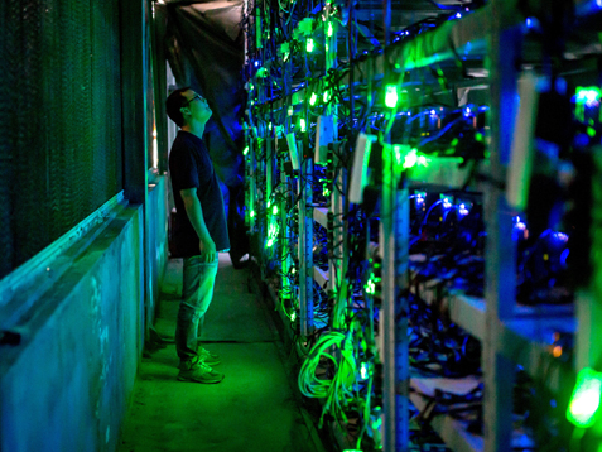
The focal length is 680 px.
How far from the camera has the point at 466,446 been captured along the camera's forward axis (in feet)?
5.75

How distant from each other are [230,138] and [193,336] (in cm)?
467

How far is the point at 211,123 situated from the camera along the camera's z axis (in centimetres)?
871

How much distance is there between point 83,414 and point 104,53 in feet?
8.35

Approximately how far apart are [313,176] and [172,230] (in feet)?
20.8

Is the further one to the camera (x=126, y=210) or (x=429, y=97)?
(x=126, y=210)

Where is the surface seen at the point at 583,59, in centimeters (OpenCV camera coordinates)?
(79, -46, 187)

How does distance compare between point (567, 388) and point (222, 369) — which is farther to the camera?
point (222, 369)

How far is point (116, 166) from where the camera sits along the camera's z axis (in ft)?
15.9

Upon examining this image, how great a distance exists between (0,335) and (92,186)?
7.13 ft

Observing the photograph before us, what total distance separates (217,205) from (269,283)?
1999 mm

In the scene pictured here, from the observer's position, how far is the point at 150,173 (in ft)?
26.4

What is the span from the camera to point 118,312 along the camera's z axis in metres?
3.48

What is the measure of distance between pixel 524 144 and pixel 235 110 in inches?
310

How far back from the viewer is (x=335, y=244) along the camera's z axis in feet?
9.99

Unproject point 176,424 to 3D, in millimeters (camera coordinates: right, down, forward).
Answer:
(-684, 1090, 3759)

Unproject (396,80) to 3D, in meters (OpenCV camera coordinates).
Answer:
(0.29, -0.44, 2.05)

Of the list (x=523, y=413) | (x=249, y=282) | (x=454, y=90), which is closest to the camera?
(x=523, y=413)

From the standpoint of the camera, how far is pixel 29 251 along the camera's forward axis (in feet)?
6.80

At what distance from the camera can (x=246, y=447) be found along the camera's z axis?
343cm

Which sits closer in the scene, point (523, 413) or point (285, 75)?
point (523, 413)

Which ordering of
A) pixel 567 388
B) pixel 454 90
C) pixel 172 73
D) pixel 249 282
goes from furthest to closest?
1. pixel 172 73
2. pixel 249 282
3. pixel 454 90
4. pixel 567 388

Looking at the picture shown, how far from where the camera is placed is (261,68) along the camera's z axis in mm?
6387
